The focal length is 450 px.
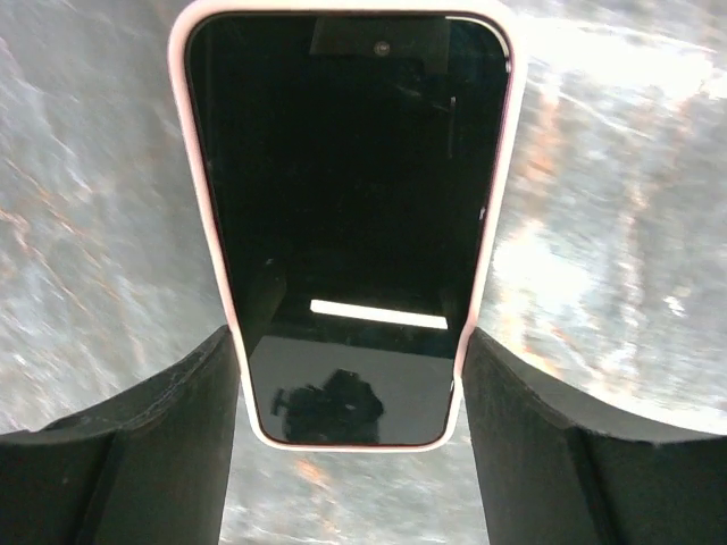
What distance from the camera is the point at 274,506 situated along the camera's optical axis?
0.221 meters

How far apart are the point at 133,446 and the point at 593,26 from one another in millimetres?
130

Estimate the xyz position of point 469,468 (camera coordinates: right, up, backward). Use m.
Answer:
(0.047, -0.085, -0.194)

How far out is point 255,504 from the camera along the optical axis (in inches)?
8.69

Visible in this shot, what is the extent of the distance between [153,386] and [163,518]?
26 mm

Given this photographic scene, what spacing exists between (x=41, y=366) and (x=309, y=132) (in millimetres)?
158

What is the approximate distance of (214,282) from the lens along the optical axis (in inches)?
5.92

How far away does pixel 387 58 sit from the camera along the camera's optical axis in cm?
9.2

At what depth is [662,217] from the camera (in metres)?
0.127

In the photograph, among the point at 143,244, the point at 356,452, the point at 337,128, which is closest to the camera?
the point at 337,128

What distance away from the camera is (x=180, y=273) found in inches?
5.88

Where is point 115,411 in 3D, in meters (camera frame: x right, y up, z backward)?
(-0.045, -0.025, -0.081)

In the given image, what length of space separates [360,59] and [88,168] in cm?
9.2

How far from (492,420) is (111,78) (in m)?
0.135

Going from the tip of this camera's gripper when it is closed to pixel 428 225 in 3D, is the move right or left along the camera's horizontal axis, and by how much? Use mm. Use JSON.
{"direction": "right", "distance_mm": 19}

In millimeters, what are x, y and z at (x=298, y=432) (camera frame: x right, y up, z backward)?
(-24, -60, -166)

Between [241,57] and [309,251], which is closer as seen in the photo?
[241,57]

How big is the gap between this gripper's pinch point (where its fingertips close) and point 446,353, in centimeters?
3.0

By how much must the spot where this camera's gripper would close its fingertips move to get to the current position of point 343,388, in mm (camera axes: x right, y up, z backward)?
(-4, -19, -3)

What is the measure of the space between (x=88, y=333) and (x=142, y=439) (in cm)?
11.4

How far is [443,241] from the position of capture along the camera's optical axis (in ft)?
0.384

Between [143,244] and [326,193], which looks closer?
[326,193]

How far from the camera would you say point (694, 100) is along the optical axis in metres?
0.110

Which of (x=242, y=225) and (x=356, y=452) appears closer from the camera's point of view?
(x=242, y=225)

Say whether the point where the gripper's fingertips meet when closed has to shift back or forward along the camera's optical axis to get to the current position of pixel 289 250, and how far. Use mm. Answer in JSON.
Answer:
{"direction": "back", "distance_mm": 30}

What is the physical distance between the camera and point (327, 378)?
149 mm

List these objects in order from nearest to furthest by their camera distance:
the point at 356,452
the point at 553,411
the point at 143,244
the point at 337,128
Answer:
the point at 553,411, the point at 337,128, the point at 143,244, the point at 356,452
